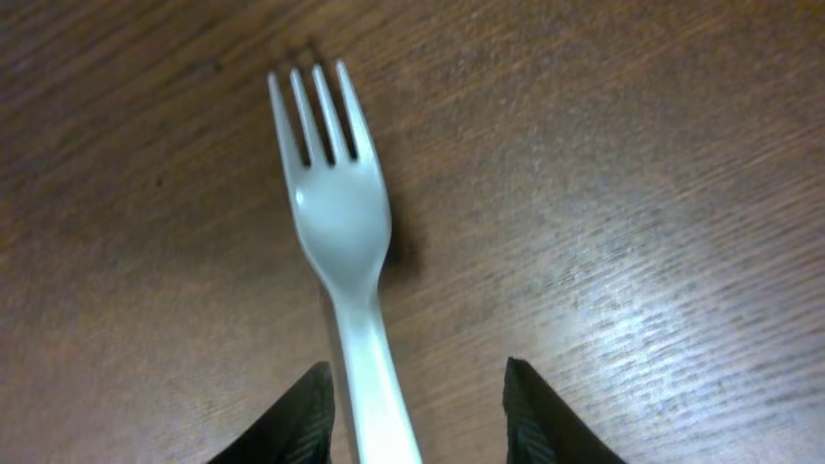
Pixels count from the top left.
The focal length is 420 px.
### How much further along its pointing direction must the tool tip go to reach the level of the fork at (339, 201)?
3.3cm

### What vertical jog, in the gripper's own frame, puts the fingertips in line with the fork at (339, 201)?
up by 3.2cm

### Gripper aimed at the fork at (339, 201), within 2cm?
no

